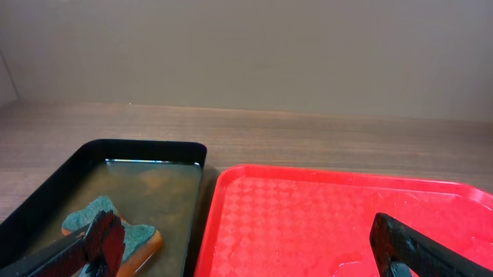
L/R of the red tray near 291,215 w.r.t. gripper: right
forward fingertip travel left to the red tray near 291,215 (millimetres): 175
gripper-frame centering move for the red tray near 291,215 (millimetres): right: 59 and down: 157
